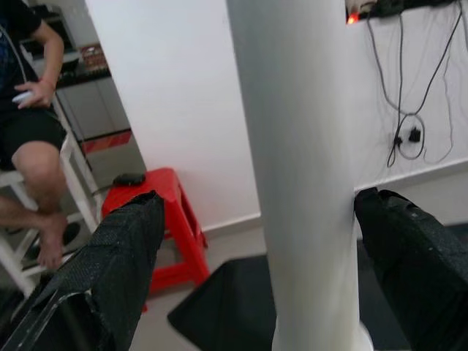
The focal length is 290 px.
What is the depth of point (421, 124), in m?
1.256
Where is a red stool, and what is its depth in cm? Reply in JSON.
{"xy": [174, 196], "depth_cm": 96.6}
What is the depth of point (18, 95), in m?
1.013
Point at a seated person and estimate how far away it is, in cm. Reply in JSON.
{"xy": [28, 139], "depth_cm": 98.1}
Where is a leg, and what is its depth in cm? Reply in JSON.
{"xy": [299, 147], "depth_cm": 8.7}
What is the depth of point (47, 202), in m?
1.032
